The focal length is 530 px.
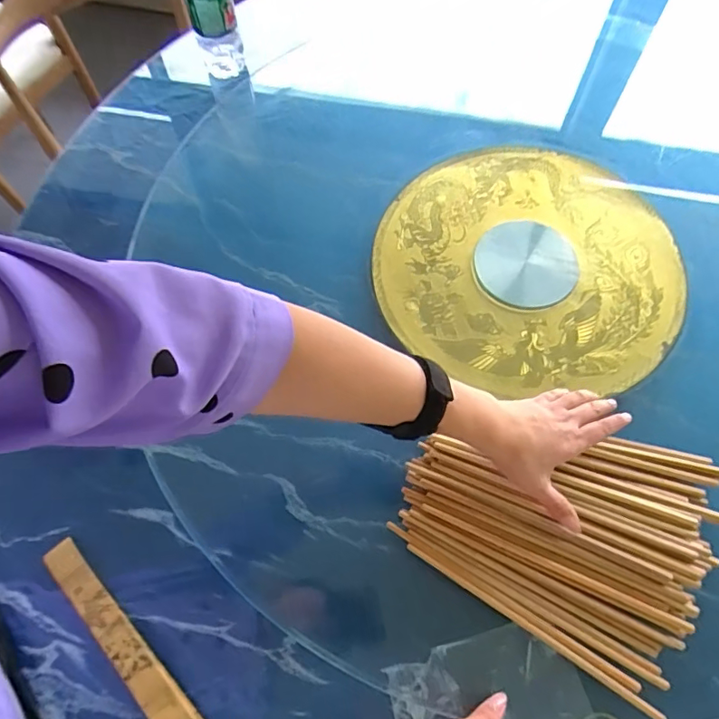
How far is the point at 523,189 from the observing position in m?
0.704

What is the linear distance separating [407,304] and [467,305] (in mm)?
72

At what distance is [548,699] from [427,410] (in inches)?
11.85

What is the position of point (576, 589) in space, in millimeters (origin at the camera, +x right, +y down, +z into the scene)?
(199, 211, 479)

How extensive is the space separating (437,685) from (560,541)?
0.568 feet

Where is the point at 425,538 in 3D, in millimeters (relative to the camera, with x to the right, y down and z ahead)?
(63, 173, 503)

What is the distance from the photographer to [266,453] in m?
0.626

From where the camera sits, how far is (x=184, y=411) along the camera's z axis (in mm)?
277

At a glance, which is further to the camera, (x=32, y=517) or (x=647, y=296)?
(x=647, y=296)

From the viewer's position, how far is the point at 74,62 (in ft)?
4.352

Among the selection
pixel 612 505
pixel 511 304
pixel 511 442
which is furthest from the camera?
pixel 511 304

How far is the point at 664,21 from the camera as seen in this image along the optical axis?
1.539 m

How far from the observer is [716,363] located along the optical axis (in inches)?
23.77

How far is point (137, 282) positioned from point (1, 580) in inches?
18.86

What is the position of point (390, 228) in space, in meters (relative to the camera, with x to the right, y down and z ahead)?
(0.039, -0.163, 0.671)

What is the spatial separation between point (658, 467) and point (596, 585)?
136mm

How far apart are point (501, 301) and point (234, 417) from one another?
0.406 meters

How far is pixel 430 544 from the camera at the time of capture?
502mm

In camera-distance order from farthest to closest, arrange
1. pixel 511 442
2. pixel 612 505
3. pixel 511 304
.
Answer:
pixel 511 304
pixel 612 505
pixel 511 442

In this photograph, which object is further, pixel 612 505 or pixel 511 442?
pixel 612 505

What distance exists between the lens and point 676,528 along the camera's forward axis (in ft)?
1.613

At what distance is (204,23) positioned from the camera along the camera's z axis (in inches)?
30.59

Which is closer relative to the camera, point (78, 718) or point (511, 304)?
point (78, 718)
